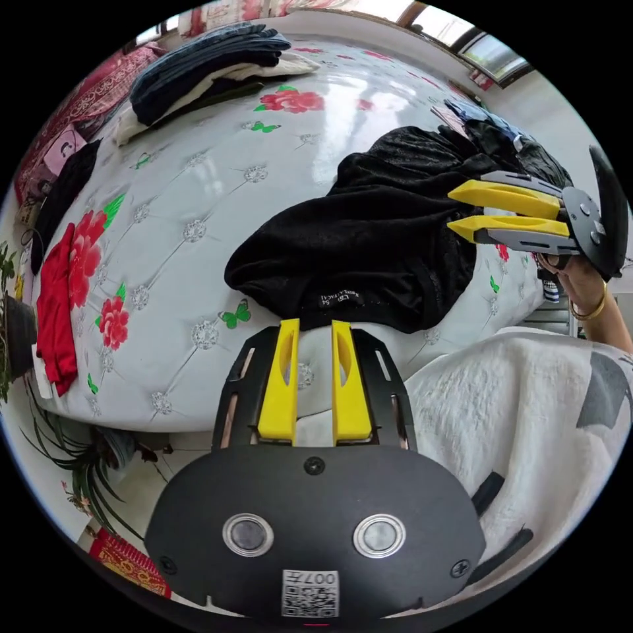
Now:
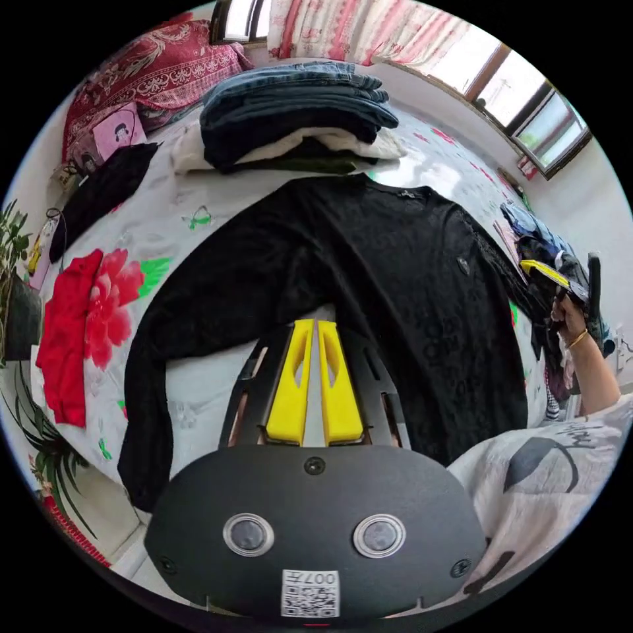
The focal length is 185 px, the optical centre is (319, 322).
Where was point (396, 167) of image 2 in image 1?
[312, 79]
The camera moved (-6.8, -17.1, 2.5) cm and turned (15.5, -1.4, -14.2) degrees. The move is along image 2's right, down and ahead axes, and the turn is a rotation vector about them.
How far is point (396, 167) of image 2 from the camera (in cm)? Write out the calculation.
In image 1: (312, 79)
Lens distortion: too large to triangulate
Estimated depth: about 37.9 cm
